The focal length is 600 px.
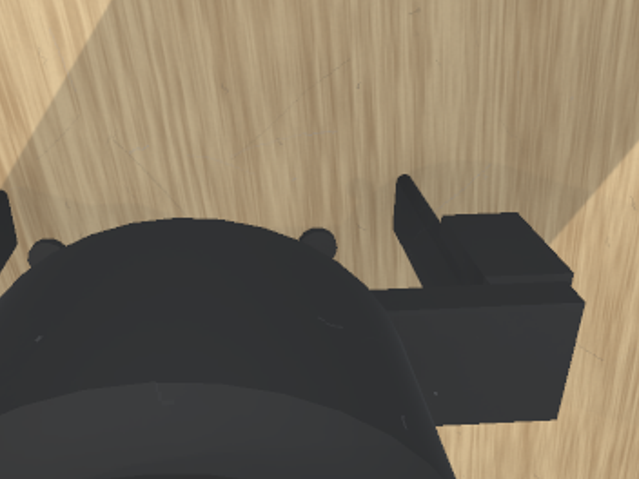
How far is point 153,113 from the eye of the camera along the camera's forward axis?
120 mm

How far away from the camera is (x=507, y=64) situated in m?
0.125

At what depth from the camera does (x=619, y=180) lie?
0.472 ft

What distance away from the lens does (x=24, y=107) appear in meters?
0.115

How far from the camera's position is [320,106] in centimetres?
12.4

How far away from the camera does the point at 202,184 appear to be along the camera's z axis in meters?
0.130

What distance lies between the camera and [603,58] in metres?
0.127
